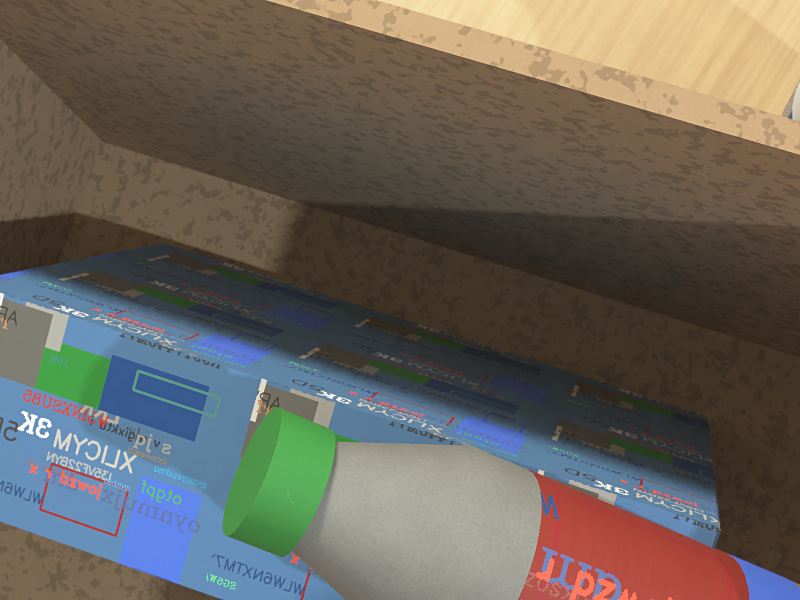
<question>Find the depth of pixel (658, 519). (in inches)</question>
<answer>14.3</answer>
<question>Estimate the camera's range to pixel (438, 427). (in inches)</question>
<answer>14.9</answer>
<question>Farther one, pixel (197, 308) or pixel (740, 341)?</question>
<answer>pixel (740, 341)</answer>
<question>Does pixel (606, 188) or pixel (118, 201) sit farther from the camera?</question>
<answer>pixel (118, 201)</answer>
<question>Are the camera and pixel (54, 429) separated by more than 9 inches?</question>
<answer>Yep.</answer>
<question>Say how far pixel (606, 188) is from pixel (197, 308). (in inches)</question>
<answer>4.9</answer>
